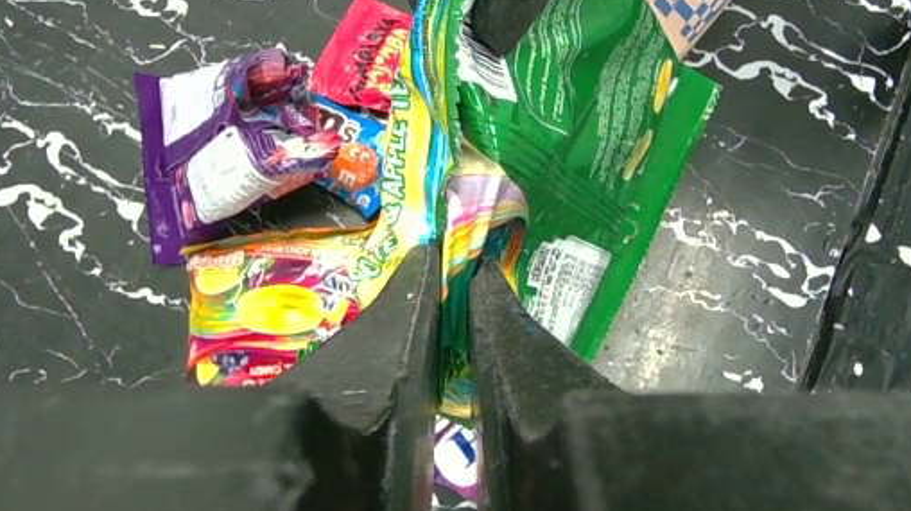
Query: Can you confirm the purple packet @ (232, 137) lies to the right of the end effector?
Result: No
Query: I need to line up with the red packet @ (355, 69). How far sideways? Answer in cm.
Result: About 7.7 centimeters left.
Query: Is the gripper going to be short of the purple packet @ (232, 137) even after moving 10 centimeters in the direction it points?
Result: Yes
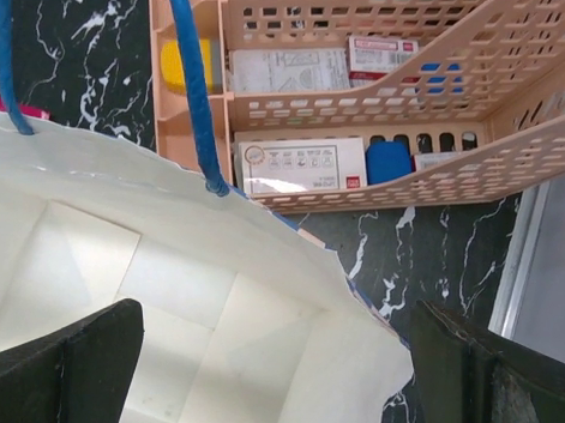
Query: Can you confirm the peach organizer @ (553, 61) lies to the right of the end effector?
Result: Yes
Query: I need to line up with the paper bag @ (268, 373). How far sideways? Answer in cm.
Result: About 2.1 centimeters left.
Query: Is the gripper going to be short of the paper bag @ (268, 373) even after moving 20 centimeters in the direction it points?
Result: No
